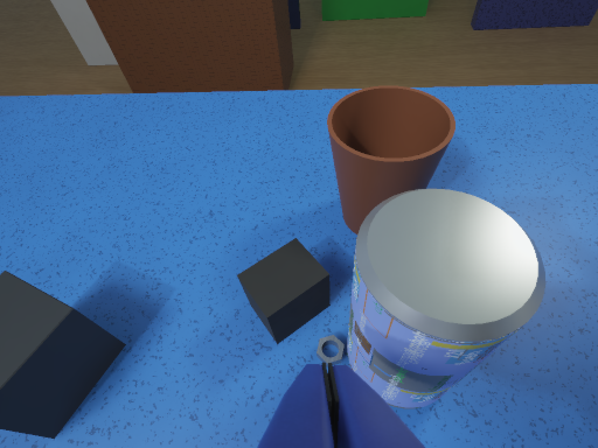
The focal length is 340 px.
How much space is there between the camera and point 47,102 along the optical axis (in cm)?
45.1

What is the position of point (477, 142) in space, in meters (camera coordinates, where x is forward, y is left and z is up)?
(0.335, -0.174, 0.079)

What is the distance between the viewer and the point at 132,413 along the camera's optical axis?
0.211m

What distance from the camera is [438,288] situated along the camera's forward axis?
0.114 meters

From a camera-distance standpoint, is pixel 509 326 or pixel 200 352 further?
pixel 200 352

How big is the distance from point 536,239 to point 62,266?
1.248 feet

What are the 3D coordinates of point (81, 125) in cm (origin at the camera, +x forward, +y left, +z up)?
(41.1, 26.1, 11.8)

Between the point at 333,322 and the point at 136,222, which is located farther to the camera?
the point at 136,222

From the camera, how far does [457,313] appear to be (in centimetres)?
10.9

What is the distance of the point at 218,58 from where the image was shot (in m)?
1.542

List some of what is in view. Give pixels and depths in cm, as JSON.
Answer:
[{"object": "nut", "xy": [333, 342], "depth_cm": 22.2}, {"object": "cube", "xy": [46, 358], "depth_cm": 18.4}, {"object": "can", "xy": [437, 292], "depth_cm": 11.4}, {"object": "cup", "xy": [389, 135], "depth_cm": 26.4}, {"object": "block", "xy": [286, 289], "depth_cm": 20.4}]

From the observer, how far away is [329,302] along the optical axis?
240 mm

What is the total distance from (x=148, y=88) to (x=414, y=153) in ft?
5.817

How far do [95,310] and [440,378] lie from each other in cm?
24.1

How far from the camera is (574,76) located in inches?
64.86

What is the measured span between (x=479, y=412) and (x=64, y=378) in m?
0.240

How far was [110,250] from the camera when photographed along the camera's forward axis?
291 millimetres

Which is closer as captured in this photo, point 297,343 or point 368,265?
point 368,265
